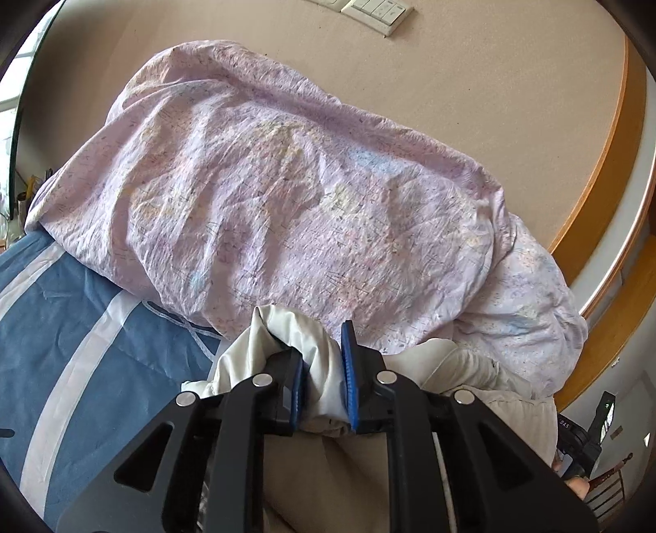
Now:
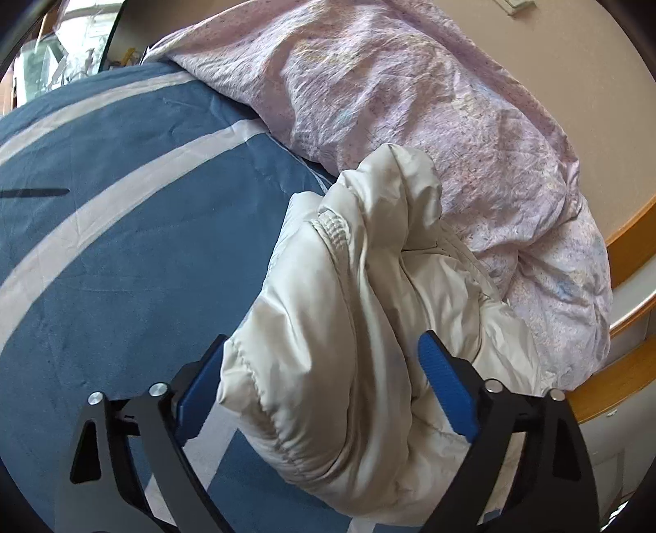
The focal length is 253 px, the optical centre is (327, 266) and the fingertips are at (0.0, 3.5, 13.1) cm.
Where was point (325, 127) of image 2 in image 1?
[183, 297]
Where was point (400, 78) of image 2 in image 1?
[246, 203]
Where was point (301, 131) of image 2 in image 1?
[166, 303]
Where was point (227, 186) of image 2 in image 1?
[118, 395]
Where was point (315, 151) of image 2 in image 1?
[187, 318]
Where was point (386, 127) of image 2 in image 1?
[244, 276]
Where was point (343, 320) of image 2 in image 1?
out of view
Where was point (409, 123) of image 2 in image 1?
[270, 260]
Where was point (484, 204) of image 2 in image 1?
[387, 313]
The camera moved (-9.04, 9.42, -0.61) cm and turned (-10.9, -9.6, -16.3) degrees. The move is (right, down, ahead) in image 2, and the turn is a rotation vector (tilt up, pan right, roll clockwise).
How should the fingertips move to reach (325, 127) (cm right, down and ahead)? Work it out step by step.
In image 1: (183, 297)
Lens distortion: too large to triangulate
Estimated depth ≈ 22.7 cm
Right of the camera ≈ -0.1 cm
Down from the camera ≈ -14.0 cm
From the fingertips = (right, down, depth) - fingertips = (-0.1, -14.0, 22.7) - (0.0, 3.5, 13.1) = (-0.1, -17.5, 9.6) cm
Between the fingers? no
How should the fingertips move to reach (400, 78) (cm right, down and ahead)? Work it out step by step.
In image 1: (246, 203)
Lens distortion: too large to triangulate
Estimated depth ≈ 20.6 cm
Right of the camera ≈ 7.8 cm
Down from the camera ≈ -20.1 cm
From the fingertips = (right, down, depth) - fingertips = (7.8, -20.1, 20.6) - (0.0, 3.5, 13.1) = (7.8, -23.6, 7.5) cm
Between the fingers? no
